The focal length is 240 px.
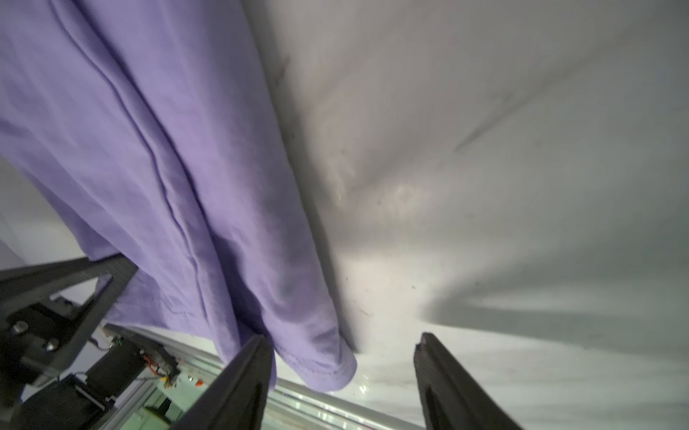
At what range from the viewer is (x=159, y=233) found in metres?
0.122

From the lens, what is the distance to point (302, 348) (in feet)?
0.395

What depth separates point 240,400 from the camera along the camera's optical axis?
0.073 m

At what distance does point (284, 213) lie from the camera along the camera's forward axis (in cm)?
8.7

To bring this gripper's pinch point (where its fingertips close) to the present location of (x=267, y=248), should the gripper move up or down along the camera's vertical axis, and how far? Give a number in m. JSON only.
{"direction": "up", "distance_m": 0.038}

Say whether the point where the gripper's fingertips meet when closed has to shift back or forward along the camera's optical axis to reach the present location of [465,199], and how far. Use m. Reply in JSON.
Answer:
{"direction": "back", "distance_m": 0.023}

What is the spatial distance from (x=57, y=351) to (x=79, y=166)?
0.139 metres

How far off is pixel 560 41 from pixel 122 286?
0.882ft

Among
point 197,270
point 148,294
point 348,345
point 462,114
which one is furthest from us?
point 148,294

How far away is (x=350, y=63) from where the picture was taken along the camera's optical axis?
0.064 meters

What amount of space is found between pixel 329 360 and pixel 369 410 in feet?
0.310

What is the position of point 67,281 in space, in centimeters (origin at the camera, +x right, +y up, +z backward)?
(-18.6, -4.4, -16.3)

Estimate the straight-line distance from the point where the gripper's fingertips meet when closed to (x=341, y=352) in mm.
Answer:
37

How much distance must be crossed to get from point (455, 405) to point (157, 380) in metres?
0.566

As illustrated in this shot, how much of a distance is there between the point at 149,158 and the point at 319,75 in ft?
0.222

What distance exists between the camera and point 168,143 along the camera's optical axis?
84 millimetres

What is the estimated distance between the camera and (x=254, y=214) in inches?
3.28

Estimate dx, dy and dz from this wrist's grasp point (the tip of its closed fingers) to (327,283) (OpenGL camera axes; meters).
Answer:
(-0.008, 0.017, -0.026)

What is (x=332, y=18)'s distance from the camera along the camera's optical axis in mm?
60

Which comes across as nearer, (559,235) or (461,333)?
(559,235)

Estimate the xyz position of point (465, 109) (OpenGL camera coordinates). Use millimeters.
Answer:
(31, 24, -60)

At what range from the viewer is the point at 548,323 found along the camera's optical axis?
8.3 centimetres

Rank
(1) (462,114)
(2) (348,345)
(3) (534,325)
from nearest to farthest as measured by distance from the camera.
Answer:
(1) (462,114), (3) (534,325), (2) (348,345)

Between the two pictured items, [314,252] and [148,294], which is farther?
[148,294]

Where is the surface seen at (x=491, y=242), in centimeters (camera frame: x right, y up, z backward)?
(4.7, -0.9, -7.6)

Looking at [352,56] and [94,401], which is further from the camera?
[94,401]

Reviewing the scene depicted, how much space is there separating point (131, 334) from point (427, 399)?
504mm
